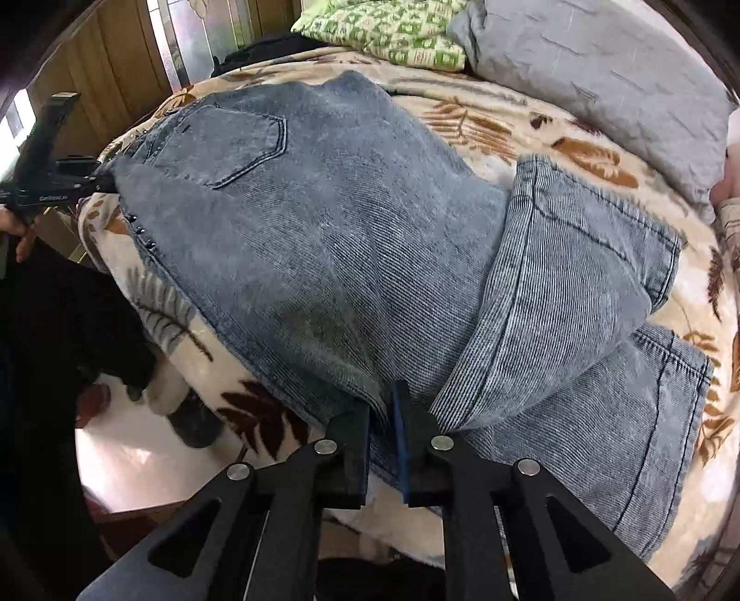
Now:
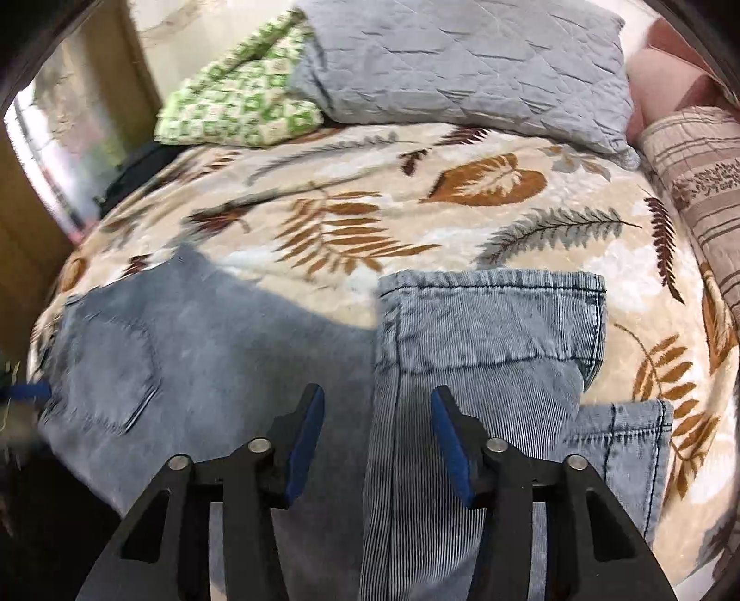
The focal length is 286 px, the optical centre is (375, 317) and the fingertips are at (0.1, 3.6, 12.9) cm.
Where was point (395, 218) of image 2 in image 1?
[522, 146]
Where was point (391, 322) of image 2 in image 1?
[528, 178]
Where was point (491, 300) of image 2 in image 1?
[599, 206]
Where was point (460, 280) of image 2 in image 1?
[580, 181]
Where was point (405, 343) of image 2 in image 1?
[539, 192]
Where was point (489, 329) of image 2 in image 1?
[597, 219]
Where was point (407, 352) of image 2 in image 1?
[540, 198]
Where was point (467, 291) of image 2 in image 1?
[584, 189]
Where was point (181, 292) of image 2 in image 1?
[336, 104]
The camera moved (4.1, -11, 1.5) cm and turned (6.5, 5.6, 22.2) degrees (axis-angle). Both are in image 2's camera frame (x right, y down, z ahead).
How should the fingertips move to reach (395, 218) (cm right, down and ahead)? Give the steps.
In image 1: (522, 146)
Lens distortion: too large to triangulate
Estimated depth ≈ 26.3 cm
Right of the camera ≈ 1.9 cm
Down from the camera ≈ -9.5 cm
From the fingertips = (right, down, depth) - fingertips = (1.9, -9.5, 26.3) - (0.1, 3.6, 12.9) = (1.8, -13.1, 13.4) cm
Between the fingers? no
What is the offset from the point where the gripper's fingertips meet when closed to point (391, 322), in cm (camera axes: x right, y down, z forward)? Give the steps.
In image 1: (528, 178)
Lens distortion: too large to triangulate
Estimated depth ≈ 16.0 cm
Right of the camera = (x - centre x) × depth / focal length = (391 - 375) × 16.0 / 286 = 0.9 cm
Down from the camera = (y - centre y) × depth / focal length = (322 - 317) × 16.0 / 286 = 0.3 cm
From the fingertips = (right, down, depth) - fingertips = (0.9, 0.3, 16.0) - (0.1, 3.6, 12.9) = (0.8, -3.3, 3.1) cm
Between the fingers? no
